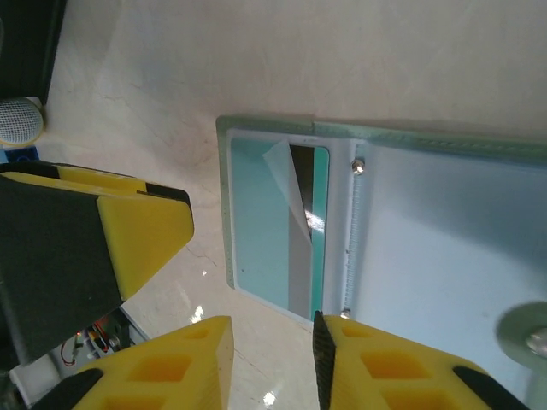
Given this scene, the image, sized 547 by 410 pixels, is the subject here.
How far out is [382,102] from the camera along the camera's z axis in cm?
12.3

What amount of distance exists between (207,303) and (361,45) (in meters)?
0.198

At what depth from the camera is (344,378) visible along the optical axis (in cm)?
6.1

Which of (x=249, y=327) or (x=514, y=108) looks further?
(x=249, y=327)

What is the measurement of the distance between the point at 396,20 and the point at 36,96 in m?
0.350

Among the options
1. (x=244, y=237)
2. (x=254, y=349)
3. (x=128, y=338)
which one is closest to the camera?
(x=244, y=237)

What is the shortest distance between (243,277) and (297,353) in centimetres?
5.6

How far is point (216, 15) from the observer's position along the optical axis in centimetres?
16.2

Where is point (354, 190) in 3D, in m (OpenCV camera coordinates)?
(0.033, -0.006, 0.130)

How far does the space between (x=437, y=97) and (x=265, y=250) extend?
0.103 meters

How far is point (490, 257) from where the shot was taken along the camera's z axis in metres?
0.102

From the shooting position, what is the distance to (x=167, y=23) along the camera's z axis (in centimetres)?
18.6

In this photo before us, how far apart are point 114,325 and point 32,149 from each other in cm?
23.5

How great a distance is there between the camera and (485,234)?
3.96 inches

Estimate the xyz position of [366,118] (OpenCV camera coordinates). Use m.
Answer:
(0.037, -0.034, 0.128)

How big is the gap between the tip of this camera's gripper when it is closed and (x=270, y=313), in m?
0.112

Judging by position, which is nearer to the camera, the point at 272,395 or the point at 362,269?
the point at 362,269

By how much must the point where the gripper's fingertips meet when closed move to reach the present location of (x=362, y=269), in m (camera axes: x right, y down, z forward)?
(0.036, -0.009, 0.043)

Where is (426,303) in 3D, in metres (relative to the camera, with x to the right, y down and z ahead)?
(0.057, 0.035, 0.120)

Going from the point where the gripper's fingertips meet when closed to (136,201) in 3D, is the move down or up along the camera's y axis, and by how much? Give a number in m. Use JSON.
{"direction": "up", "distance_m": 0.037}

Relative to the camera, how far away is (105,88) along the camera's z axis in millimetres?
253

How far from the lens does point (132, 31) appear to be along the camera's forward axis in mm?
209

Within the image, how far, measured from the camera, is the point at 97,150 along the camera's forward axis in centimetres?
29.4

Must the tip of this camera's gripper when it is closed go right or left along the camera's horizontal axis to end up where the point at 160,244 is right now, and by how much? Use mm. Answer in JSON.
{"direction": "left", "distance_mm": 41}

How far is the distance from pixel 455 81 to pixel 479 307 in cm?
7.3

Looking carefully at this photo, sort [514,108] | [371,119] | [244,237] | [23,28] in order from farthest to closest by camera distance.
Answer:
1. [23,28]
2. [244,237]
3. [371,119]
4. [514,108]
